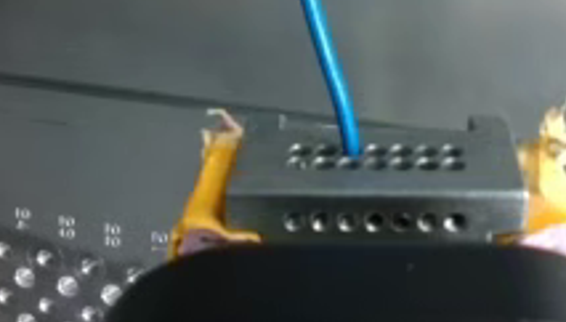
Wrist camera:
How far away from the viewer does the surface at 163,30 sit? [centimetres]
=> 28.3 cm
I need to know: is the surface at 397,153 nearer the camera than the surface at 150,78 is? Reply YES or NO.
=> YES
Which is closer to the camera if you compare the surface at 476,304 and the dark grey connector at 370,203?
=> the surface at 476,304
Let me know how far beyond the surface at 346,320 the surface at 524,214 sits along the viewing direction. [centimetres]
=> 3.1 cm
